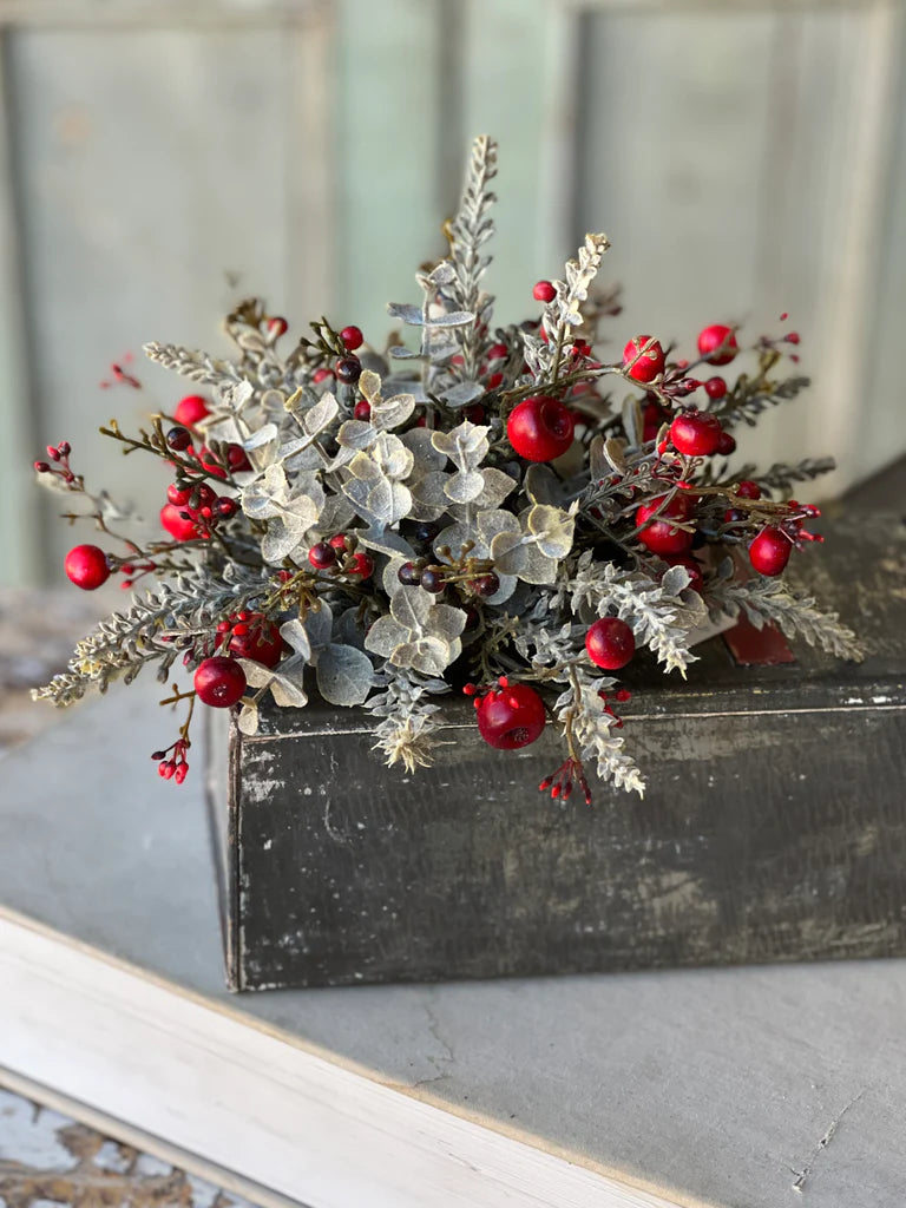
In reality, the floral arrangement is 259 mm wide.
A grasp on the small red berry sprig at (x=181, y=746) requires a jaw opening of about 13 mm.
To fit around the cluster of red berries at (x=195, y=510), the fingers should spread 26 mm.
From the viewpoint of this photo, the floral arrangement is 644 mm away.
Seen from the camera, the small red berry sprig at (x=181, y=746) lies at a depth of 610 mm.
